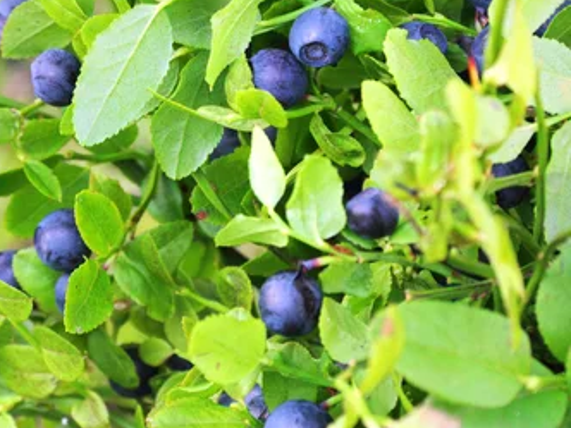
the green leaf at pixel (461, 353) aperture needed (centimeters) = 0.9
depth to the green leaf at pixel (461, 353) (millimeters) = 173
